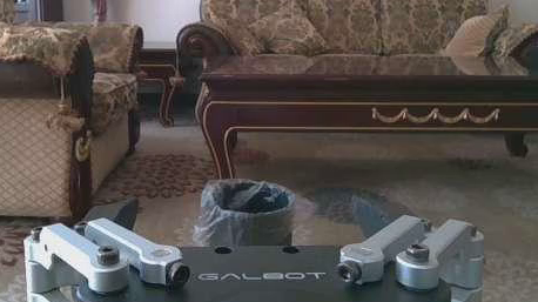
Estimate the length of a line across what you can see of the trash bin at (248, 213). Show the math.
Physical size ≈ 21.9 cm
Edges: (200, 213), (293, 213)
Apparent size = 293 - 200 = 93 px
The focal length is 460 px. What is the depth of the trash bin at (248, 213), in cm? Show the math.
Depth = focal length * physical size / apparent size = 460 * 21.9 / 93 = 108.3 cm
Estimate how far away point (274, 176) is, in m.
2.039
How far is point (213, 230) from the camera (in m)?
1.079
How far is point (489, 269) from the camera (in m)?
1.295
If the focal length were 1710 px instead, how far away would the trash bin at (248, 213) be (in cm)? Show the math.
Depth = focal length * physical size / apparent size = 1710 * 21.9 / 93 = 402.7 cm
